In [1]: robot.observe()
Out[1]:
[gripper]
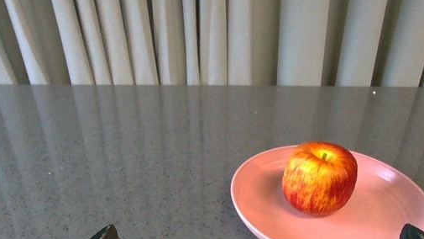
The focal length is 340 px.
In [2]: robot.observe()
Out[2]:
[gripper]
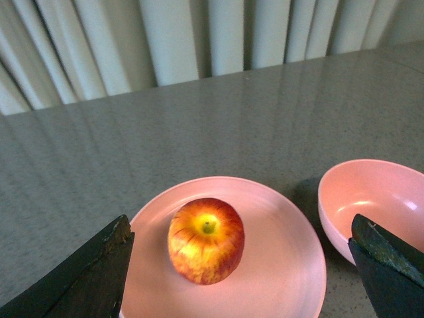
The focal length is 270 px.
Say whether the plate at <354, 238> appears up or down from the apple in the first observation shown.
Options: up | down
down
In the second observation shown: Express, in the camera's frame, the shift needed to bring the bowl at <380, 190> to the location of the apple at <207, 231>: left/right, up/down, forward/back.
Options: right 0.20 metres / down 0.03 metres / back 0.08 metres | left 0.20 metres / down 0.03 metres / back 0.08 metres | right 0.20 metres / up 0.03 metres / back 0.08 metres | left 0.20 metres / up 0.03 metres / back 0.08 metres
left 0.20 metres / down 0.03 metres / back 0.08 metres
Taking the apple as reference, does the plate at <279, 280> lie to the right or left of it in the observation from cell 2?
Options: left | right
right
